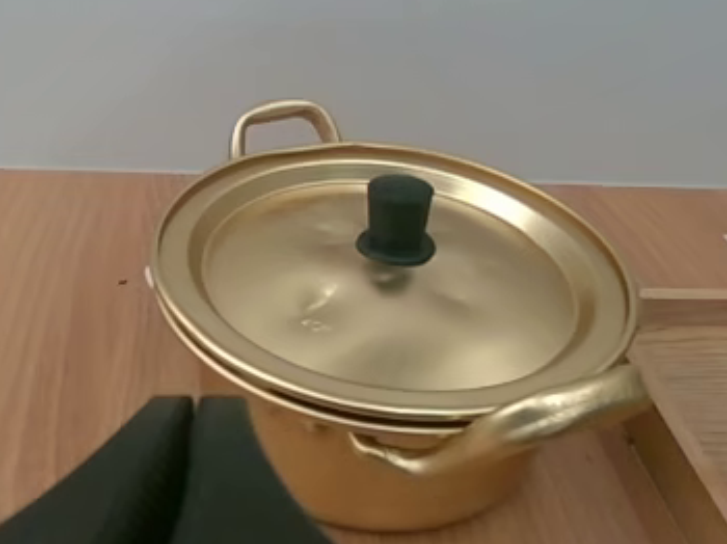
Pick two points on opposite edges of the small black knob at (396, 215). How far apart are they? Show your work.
Actual span ≈ 3.1 cm
Edges: (396, 175), (396, 264)
Apparent span = 264 - 175 = 89 px
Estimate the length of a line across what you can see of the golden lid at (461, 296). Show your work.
Actual span ≈ 16.4 cm
Edges: (157, 236), (632, 331)
Apparent span = √((632 - 157)² + (331 - 236)²) = 484 px
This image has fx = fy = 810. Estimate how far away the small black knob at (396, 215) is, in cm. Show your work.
Depth = focal length × actual span / apparent span = 810 × 3.1 / 89 = 28.2 cm
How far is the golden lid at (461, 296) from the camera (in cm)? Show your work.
Depth = focal length × actual span / apparent span = 810 × 16.4 / 484 = 27.4 cm
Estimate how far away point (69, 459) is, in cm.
29.3
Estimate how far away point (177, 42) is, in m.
0.45
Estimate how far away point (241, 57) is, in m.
0.46
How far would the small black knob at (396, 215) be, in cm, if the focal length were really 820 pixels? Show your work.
Depth = focal length × actual span / apparent span = 820 × 3.1 / 89 = 28.6 cm
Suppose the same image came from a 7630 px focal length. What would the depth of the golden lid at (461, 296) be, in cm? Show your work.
Depth = focal length × actual span / apparent span = 7630 × 16.4 / 484 = 258.5 cm
